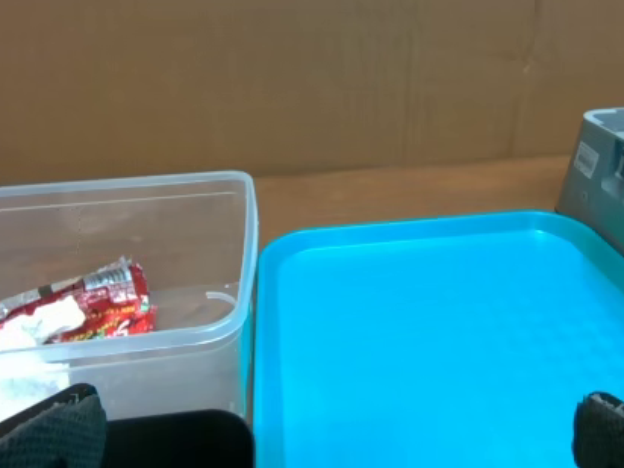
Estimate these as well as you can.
[request] In the approach direction, what's the distance between the fingertips and the red wrapper @ x=109, y=291, in centimetres?
[reply] 22.8 cm
[request] how far is the red wrapper @ x=109, y=291 off the gripper centerline, left or right, in centimetres?
[reply] left: 16.7 cm
